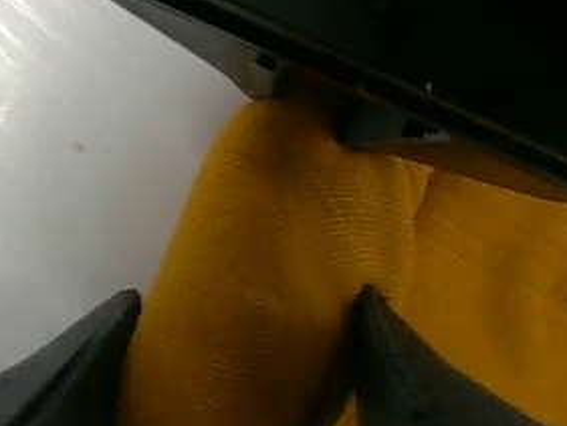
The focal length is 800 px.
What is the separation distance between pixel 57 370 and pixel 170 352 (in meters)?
0.02

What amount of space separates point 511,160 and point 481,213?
0.384 ft

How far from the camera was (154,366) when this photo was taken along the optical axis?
0.12m

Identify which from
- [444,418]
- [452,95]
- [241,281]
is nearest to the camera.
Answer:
[452,95]

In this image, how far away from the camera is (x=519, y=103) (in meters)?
0.06

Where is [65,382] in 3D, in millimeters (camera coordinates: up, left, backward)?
(-21, 27, -99)

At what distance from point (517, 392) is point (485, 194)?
0.04m

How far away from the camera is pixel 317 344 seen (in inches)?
5.09

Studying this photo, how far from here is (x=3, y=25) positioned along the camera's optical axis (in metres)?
0.14

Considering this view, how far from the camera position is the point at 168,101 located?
0.15m

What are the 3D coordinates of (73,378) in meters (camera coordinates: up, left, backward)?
(-0.021, 0.027, -0.102)

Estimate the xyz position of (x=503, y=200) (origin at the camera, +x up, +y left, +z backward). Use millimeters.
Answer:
(3, -50, -181)

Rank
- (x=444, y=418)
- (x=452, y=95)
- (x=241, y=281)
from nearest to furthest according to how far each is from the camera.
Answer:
(x=452, y=95)
(x=444, y=418)
(x=241, y=281)

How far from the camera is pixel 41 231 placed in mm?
142

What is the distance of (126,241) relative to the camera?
148mm

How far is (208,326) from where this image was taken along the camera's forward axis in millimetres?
123

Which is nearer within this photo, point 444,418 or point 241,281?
point 444,418

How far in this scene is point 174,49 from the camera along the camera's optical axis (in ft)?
0.51

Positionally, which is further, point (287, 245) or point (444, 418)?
point (287, 245)

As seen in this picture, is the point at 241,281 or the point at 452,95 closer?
the point at 452,95

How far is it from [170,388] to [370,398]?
30 mm

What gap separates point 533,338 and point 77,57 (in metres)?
0.12

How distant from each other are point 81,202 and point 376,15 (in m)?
0.10
